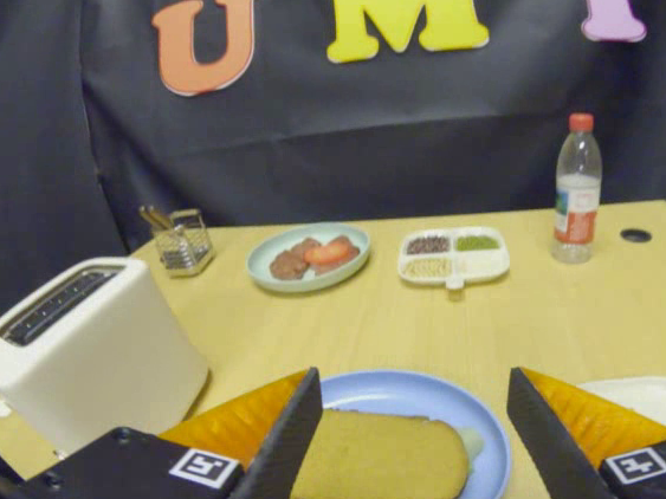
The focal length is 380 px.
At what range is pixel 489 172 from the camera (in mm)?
765

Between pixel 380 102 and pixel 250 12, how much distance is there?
1.415 ft

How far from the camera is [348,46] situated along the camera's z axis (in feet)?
2.386

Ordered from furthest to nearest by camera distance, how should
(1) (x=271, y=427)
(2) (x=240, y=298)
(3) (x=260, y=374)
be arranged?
(2) (x=240, y=298)
(3) (x=260, y=374)
(1) (x=271, y=427)

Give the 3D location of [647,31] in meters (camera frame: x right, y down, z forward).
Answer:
(0.672, -0.560, 0.486)

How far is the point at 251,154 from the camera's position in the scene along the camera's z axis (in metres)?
0.885

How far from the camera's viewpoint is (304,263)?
60.3 cm

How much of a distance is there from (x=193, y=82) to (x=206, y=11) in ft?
0.721

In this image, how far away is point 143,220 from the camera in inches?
41.00

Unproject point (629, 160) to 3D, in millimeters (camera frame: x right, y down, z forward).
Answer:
(671, -226, 656)

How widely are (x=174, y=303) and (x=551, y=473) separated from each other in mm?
586

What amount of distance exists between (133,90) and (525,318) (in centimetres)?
108.9

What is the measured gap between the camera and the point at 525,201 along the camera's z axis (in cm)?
77.3

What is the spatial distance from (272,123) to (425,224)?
1.470 ft

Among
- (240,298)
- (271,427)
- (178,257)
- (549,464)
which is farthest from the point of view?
(178,257)

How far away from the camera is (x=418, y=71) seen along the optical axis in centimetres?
71.3

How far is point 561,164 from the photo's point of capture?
1.377 ft

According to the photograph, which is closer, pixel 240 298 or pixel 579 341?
pixel 579 341

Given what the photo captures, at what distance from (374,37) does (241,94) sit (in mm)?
346

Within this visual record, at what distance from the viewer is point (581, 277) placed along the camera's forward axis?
1.409 ft

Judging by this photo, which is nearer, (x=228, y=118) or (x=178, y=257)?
(x=178, y=257)

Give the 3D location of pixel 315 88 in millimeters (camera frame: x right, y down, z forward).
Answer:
(-56, -407, 785)

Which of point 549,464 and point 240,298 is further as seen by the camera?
point 240,298
